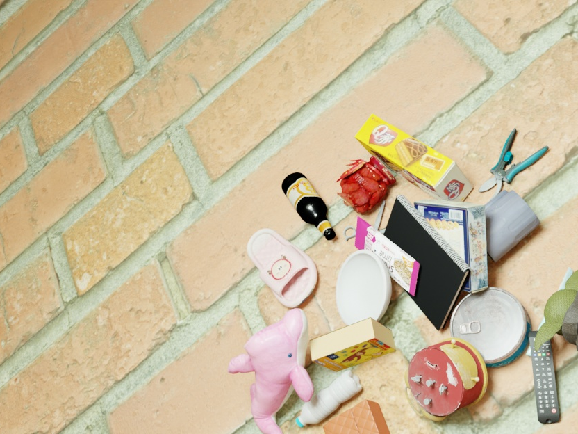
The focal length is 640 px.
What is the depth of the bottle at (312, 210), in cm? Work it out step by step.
Edge pixels: (288, 175), (333, 238)
Physical size across the line of sight ≈ 16.4 cm
Apparent size = √((333 − 288)² + (238 − 175)²) = 77 px
Distance from the camera = focal length × physical size ÷ apparent size = 640 × 16.4 ÷ 77 = 136.3 cm
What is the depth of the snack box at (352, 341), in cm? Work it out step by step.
Edge pixels: (311, 360), (391, 331)
Physical size across the line of sight ≈ 15.3 cm
Apparent size = √((391 − 311)² + (360 − 331)²) = 85 px
Distance from the camera = focal length × physical size ÷ apparent size = 640 × 15.3 ÷ 85 = 115.2 cm
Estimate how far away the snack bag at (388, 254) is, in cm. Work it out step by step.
Edge pixels: (357, 216), (413, 296)
Physical size across the line of sight ≈ 18.1 cm
Apparent size = √((413 − 357)² + (296 − 216)²) = 98 px
Distance from the camera = focal length × physical size ÷ apparent size = 640 × 18.1 ÷ 98 = 118.2 cm
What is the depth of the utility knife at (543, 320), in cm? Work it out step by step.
Edge pixels: (571, 268), (526, 355)
Physical size across the line of sight ≈ 16.3 cm
Apparent size = √((571 − 526)² + (355 − 268)²) = 98 px
Distance from the camera = focal length × physical size ÷ apparent size = 640 × 16.3 ÷ 98 = 106.4 cm
